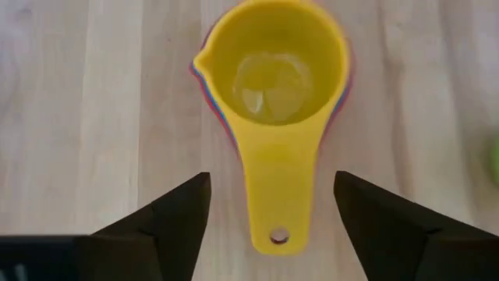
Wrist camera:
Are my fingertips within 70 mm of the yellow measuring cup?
no
